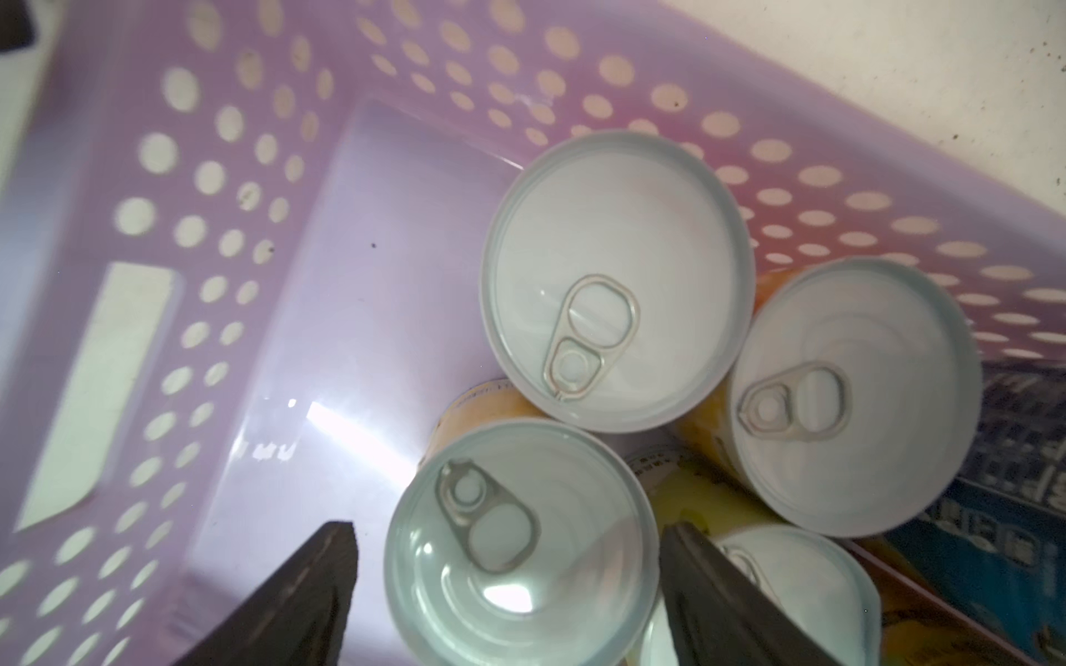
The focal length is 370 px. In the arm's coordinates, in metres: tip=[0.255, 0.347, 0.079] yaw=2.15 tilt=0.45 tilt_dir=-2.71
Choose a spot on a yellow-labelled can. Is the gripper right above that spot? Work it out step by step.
Yellow-labelled can: pixel (520, 542)
Going straight down, the gripper lands at: (515, 532)
Gap right in the image: about 0.001 m
Gap up in the image: about -0.002 m
Image right, in the arm's axes = (cos(yaw), sin(yaw)) = (cos(2.15), sin(2.15)) = (-0.547, 0.837)
Image up, in the arm's axes = (-sin(yaw), cos(yaw)) = (-0.837, -0.547)
Move = gap right * image right + gap up * image up = 0.001 * (-0.547, 0.837) + (-0.002) * (-0.837, -0.547) = (0.001, 0.002) m
Target = tip + move = (0.255, 0.347) + (0.001, 0.002) = (0.256, 0.349) m
Distance to move = sqrt(0.001^2 + 0.002^2) = 0.002 m
Lined up (within 0.02 m)? 0.002 < 0.02, so yes
